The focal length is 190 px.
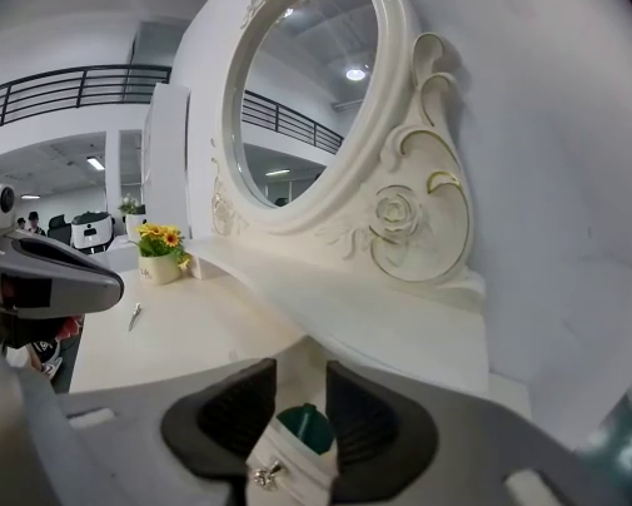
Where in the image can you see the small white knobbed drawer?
(289,485)

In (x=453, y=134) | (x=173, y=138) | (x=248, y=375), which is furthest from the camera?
(x=173, y=138)

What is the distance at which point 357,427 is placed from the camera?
0.214ft

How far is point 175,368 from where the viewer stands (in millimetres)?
177

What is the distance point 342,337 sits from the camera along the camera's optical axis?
15.0cm

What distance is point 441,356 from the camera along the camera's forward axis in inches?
4.89

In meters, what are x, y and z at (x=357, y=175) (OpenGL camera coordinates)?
(0.054, 0.101, -0.239)

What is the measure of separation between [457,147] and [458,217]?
0.095m

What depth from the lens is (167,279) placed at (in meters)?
0.417

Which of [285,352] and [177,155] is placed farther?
[177,155]

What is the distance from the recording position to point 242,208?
43.6 centimetres

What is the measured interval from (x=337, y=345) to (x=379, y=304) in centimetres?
8.4

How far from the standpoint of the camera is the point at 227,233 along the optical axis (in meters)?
0.536

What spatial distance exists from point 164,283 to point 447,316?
23.37 inches

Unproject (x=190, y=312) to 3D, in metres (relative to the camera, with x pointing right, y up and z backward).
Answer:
(-0.239, -0.111, -0.307)

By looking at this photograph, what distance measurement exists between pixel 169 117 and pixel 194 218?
774 mm

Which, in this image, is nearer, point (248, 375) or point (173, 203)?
point (248, 375)

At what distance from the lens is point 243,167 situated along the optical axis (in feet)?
1.598
